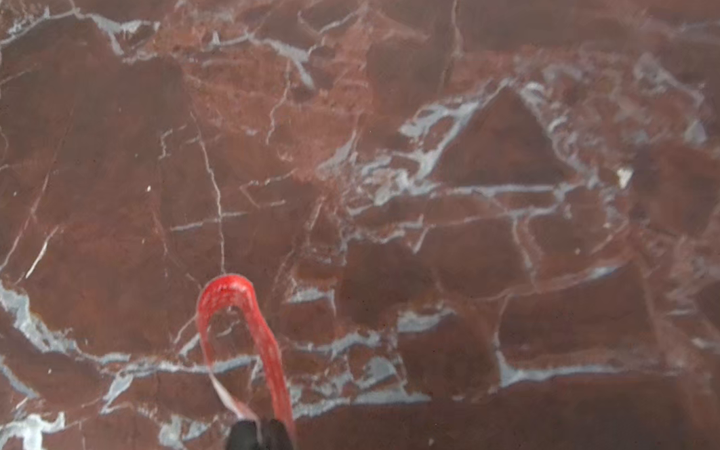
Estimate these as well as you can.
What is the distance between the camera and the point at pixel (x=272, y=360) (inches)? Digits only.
6.0
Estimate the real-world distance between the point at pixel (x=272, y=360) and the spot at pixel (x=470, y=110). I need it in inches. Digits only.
4.4
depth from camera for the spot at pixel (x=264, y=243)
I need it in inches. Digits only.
6.4
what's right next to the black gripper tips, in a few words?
a looped red strip
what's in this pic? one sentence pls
A dark gripper at the bottom edge with a looped red strip at its tip, over a reddish-brown stone-look surface with pale veins.
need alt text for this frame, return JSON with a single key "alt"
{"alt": "Red looped strip at the tip of a black gripper above a brown marble-like surface with whitish veins"}
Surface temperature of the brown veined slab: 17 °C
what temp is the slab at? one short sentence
The slab's surface is at 17 °C.
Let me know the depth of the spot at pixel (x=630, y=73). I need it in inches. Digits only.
7.6
